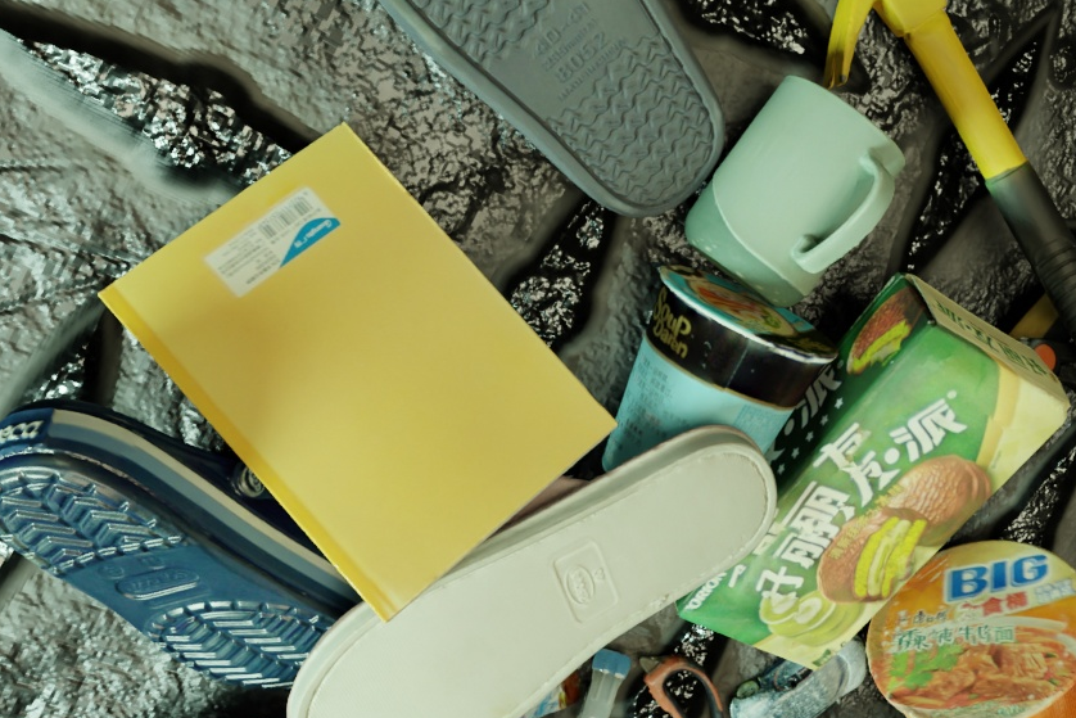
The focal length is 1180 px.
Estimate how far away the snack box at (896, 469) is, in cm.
69.7
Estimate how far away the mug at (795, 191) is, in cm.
64.2
